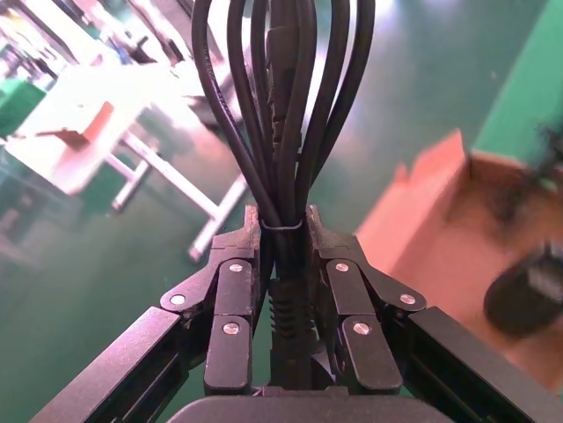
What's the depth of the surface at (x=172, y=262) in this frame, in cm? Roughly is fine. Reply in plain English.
The camera is separated from the surface at (x=172, y=262) by 165 centimeters.
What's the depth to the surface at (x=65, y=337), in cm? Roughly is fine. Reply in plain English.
The surface at (x=65, y=337) lies at roughly 172 centimeters from the camera.
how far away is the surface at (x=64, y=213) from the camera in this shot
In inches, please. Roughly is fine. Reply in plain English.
Measured from the camera, the surface at (x=64, y=213) is 89 inches away.
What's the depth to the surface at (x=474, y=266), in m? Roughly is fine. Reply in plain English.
The estimated depth of the surface at (x=474, y=266) from the camera is 0.42 meters.
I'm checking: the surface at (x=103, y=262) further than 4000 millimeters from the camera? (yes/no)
no
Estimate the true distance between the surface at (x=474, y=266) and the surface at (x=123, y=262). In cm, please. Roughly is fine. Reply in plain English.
The Euclidean distance from the surface at (x=474, y=266) to the surface at (x=123, y=262) measures 170 centimeters.
